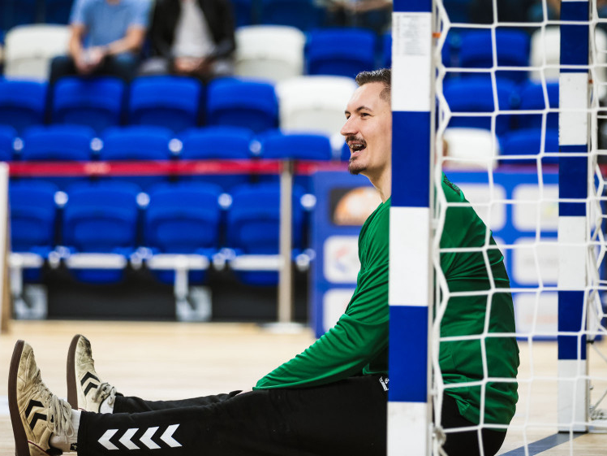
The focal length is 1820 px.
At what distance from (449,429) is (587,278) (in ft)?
6.52

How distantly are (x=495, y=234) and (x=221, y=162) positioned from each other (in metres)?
2.78

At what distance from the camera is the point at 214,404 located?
5033 mm

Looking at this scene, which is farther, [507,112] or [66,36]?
[66,36]

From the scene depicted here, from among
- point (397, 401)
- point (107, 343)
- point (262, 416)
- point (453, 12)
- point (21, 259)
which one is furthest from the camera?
point (453, 12)

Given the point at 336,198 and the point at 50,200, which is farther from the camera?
the point at 50,200

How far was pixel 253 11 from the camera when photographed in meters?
19.7

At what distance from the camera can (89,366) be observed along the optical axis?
18.5 ft

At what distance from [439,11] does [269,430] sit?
1.29 meters

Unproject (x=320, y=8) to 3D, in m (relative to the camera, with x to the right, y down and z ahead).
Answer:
(0.18, -2.31, 19.27)

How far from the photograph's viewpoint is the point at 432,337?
438 centimetres

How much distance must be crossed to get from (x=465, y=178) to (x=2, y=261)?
11.0 ft

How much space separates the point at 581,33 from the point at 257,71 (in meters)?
11.5

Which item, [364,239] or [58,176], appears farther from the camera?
[58,176]

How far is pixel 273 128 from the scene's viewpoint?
1623 centimetres

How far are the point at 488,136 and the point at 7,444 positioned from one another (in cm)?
940

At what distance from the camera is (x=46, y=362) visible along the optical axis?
963 centimetres

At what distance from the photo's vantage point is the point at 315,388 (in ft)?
16.4

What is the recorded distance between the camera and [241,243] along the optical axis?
14268 mm

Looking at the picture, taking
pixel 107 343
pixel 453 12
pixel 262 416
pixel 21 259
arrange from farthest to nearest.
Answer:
pixel 453 12 → pixel 21 259 → pixel 107 343 → pixel 262 416

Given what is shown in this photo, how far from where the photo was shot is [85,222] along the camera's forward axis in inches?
570

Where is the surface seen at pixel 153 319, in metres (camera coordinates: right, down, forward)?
(-1.21, 0.74, 14.77)

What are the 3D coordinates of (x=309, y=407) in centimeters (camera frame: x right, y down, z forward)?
(2, 49, 497)
